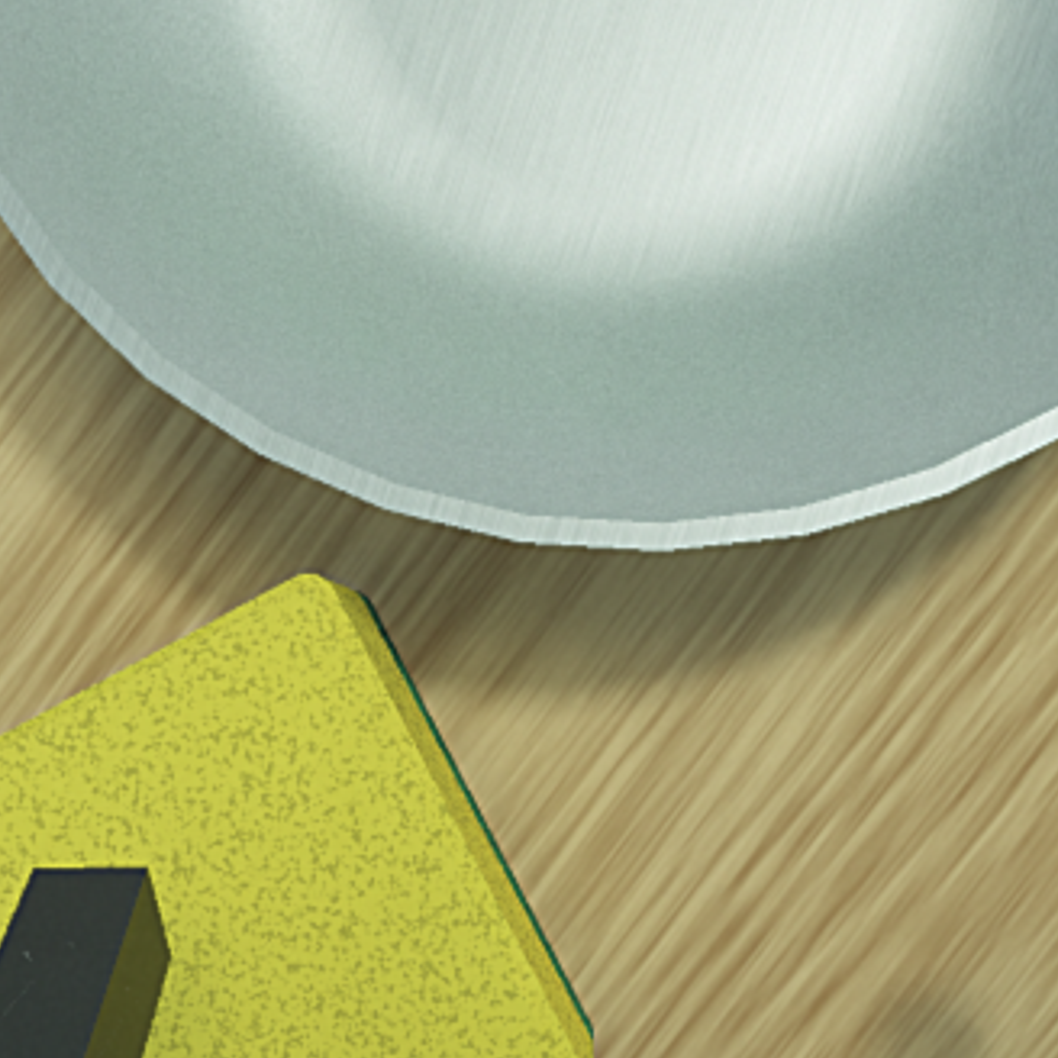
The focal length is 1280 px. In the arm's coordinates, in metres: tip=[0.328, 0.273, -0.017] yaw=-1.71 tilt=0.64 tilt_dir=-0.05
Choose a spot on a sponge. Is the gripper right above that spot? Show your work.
Sponge: at (272, 1037)
Going straight down, the gripper lands at: (647, 841)
Gap right in the image ≈ -0.047 m
Gap up in the image ≈ -0.020 m
Image right, in the arm's axes = (cos(yaw), sin(yaw)) = (cos(-1.71), sin(-1.71)) = (-0.139, -0.990)
Image up, in the arm's axes = (-sin(yaw), cos(yaw)) = (0.990, -0.139)
Move = gap right × image right + gap up × image up = -0.047 × (-0.139, -0.990) + (-0.020) × (0.990, -0.139) = (-0.013, 0.049) m
Goal = tip + move = (0.328, 0.273) + (-0.013, 0.049) = (0.315, 0.322) m
Length of the move = √((-0.013)² + 0.049²) = 0.051 m
Lined up (within 0.02 m)? 0.051 ≥ 0.02, so no
